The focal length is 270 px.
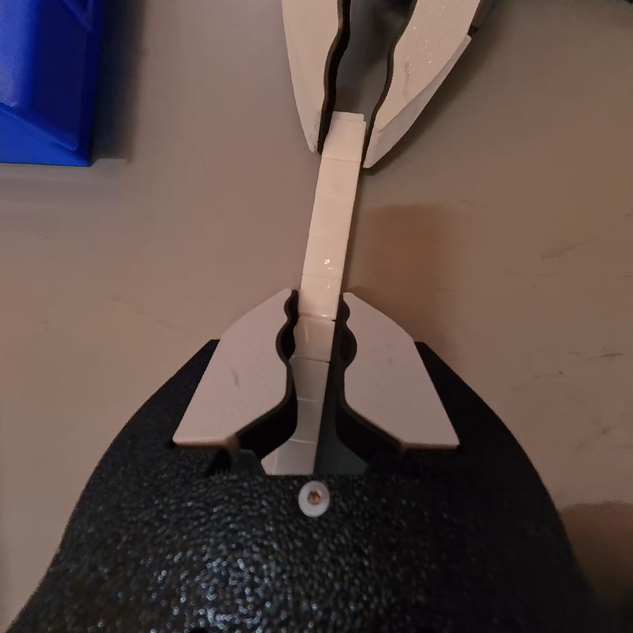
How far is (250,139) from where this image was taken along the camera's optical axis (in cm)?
15.5

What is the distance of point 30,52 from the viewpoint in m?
0.109

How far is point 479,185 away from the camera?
0.147 meters

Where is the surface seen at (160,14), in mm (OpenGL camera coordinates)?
(-93, 181, -159)

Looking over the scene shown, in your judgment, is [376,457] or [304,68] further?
[304,68]

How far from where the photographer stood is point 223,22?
15.7 cm

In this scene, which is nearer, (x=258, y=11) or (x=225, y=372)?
(x=225, y=372)

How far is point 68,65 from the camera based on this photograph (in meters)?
0.125

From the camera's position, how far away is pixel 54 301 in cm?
15.9

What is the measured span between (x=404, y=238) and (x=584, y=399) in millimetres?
127

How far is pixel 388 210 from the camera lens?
14.9 centimetres

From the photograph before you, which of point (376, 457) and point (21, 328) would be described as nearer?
point (376, 457)

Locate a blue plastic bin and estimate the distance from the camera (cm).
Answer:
[44,85], 11.5 cm

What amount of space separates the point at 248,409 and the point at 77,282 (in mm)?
159

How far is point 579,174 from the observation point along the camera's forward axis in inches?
5.66

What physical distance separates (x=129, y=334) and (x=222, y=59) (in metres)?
0.171

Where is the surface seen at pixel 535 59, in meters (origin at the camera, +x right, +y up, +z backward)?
(0.121, 0.142, -0.146)

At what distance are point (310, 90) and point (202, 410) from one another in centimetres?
13.3
